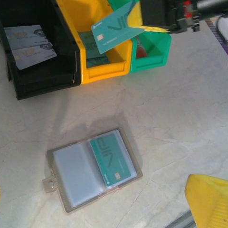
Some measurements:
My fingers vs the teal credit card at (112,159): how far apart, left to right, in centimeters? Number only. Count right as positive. +4.0
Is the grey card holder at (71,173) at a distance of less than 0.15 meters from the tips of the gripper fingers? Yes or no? No.
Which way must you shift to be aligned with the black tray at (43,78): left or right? left
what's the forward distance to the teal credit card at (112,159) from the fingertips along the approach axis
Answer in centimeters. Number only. 20.4
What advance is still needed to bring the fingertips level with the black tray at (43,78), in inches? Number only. 9.5
